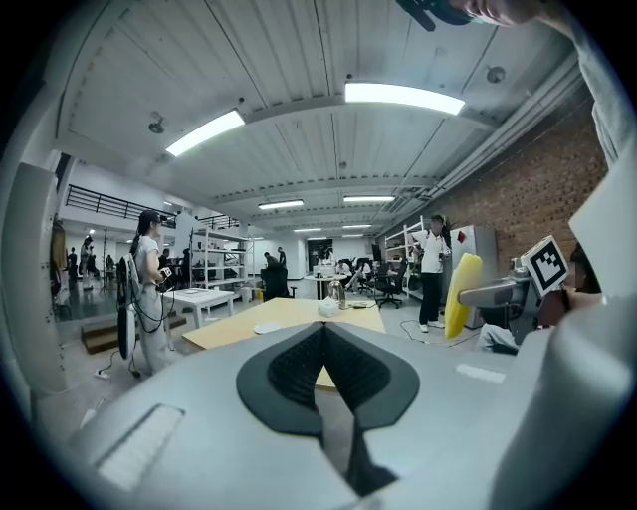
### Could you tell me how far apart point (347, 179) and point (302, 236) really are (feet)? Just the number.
10.1

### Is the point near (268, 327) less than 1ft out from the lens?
Nope.

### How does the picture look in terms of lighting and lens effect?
It's lit by bright overhead ceiling lights, with strong fisheye distortion, dark corners and slightly soft detail.

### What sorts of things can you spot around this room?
I can see a black gripper, tables, shelving units, office chairs, several people, a yellow object, a black-and-white square marker, ceiling lights and a brick wall.

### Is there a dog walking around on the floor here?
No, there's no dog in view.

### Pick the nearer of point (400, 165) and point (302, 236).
point (400, 165)

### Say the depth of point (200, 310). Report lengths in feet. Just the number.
3.9

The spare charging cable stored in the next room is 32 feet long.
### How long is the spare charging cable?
32 feet.

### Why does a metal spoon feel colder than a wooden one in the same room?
Metal conducts heat away from your hand faster than wood does, so it feels colder even at the same temperature.

